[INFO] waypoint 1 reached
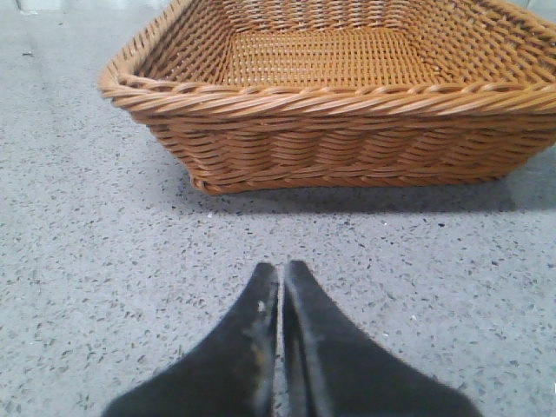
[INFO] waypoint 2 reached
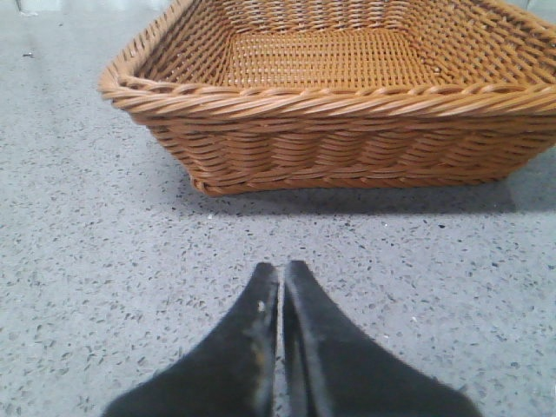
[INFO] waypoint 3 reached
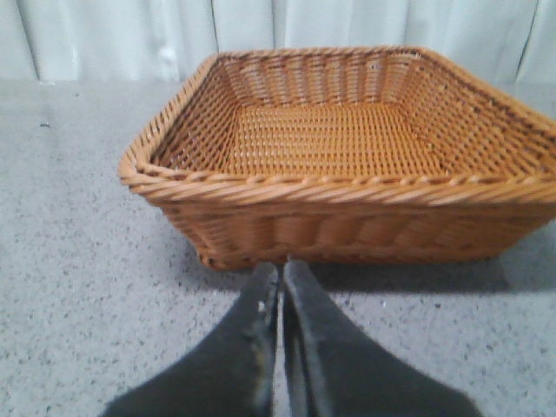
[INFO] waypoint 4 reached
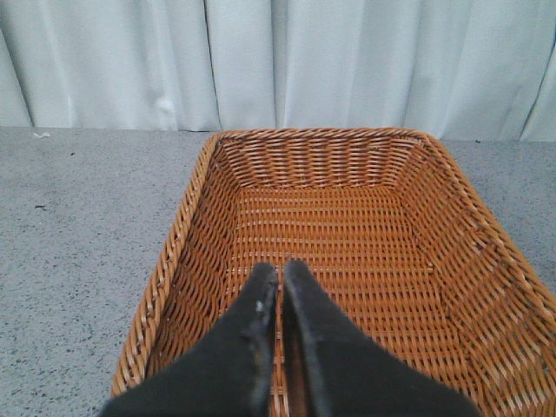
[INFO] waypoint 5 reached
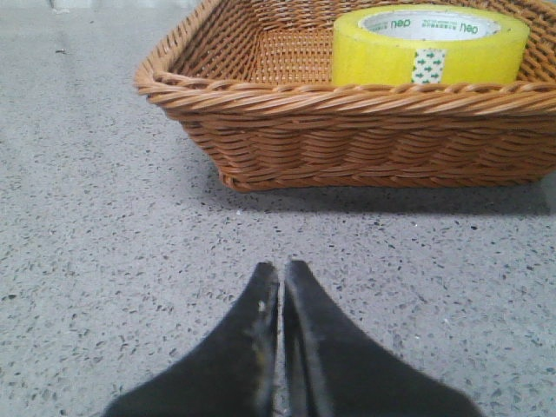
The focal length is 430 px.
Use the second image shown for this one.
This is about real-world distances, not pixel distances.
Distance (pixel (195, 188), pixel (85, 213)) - 5.6 centimetres
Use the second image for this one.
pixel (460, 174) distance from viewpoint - 22.0 centimetres
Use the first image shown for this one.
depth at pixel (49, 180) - 24.6 centimetres
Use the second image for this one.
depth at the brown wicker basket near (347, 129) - 18.4 centimetres
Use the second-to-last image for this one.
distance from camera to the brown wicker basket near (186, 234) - 31.0 centimetres
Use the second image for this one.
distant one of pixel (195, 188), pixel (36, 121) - Pixel (36, 121)
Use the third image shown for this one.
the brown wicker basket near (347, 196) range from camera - 18.4 centimetres
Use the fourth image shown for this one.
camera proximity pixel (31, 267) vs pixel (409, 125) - Pixel (31, 267)
